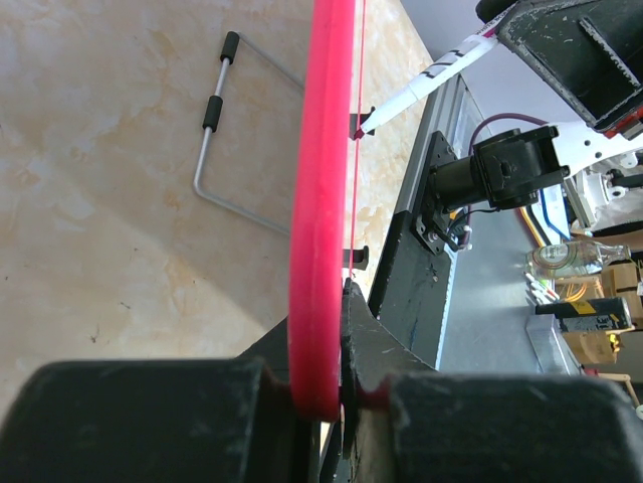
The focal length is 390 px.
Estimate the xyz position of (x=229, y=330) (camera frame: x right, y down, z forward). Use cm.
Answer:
(-6.7, 6.1, 27.0)

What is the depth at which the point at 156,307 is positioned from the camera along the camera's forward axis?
9.26 inches

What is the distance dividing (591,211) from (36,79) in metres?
1.513

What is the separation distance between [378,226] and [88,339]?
300mm

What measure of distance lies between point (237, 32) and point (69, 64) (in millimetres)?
148

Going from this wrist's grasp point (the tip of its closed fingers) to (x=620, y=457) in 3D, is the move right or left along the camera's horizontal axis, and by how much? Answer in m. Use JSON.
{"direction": "right", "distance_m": 0.021}

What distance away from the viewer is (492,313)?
2.045ft

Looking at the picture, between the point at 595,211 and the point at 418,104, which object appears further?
the point at 595,211

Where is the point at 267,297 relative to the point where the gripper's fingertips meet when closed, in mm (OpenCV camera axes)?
(-46, 23, 152)

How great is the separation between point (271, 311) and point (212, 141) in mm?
135

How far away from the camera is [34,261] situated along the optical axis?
19.4 centimetres

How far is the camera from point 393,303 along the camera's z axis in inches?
16.47

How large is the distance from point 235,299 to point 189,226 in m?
0.060

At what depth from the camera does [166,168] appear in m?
0.258

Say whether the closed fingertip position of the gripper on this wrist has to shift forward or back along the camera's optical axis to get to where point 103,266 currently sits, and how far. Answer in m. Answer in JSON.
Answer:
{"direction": "forward", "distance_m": 0.068}

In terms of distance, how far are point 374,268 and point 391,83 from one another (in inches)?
10.61

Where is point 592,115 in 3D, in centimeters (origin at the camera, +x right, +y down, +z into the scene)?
(13.0, -6.2, 19.0)

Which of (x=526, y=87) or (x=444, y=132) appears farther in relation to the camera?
(x=526, y=87)

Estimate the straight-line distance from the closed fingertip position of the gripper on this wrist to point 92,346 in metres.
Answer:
0.142

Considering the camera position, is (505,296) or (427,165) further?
(505,296)

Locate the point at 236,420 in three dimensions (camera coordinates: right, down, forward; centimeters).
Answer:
(-0.7, 1.5, 3.2)

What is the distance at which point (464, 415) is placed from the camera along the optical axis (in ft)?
0.102

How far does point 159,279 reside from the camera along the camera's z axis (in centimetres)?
24.0

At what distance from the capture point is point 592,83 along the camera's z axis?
183 mm

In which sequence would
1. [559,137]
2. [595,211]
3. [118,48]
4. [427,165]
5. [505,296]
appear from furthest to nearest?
[595,211] > [505,296] > [427,165] > [559,137] > [118,48]

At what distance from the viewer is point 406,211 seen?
0.479 metres

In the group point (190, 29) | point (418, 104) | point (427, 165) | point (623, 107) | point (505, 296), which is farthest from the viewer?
point (505, 296)
